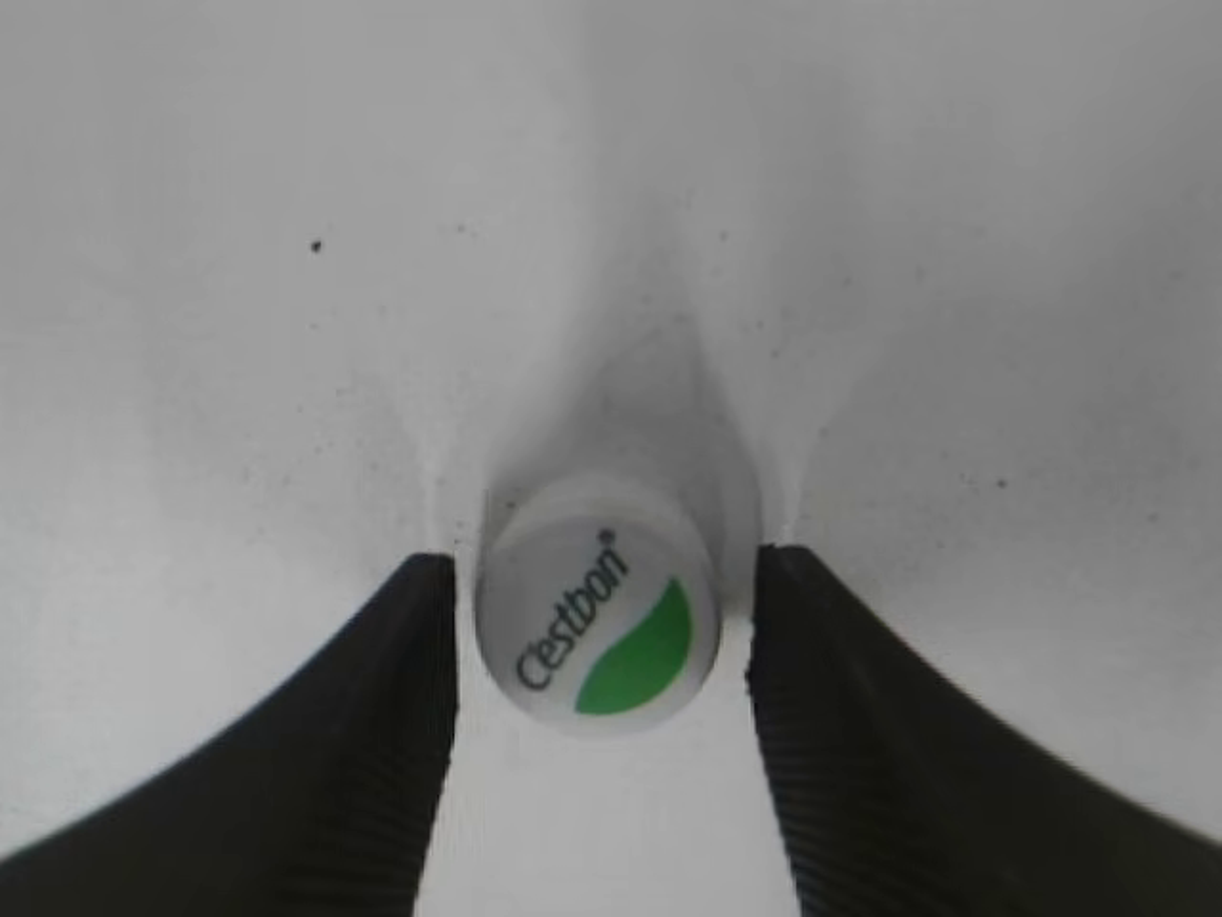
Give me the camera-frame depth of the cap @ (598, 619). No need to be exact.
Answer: 11 cm
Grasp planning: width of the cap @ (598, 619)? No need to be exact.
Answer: 3 cm
